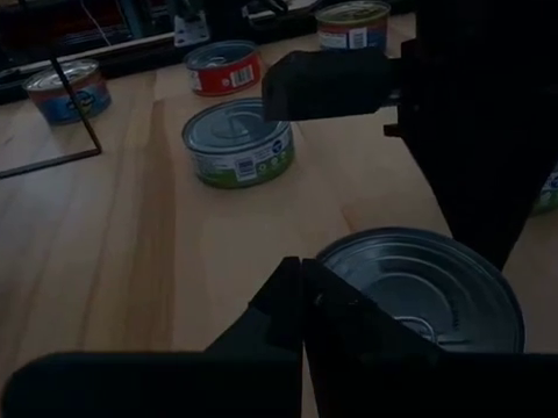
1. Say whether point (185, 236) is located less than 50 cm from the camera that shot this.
Yes
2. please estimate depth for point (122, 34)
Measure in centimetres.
286.6
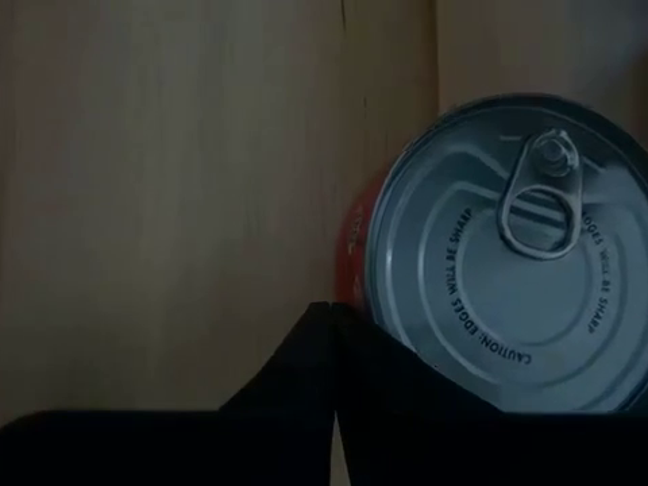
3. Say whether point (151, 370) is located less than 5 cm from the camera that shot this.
No
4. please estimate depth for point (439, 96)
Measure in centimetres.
14.2
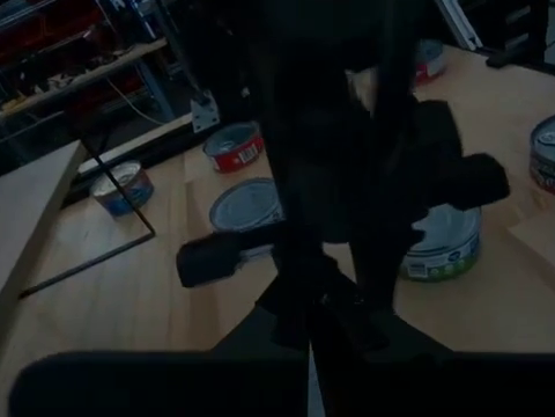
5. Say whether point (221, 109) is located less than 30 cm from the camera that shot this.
No
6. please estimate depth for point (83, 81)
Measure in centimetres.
246.1
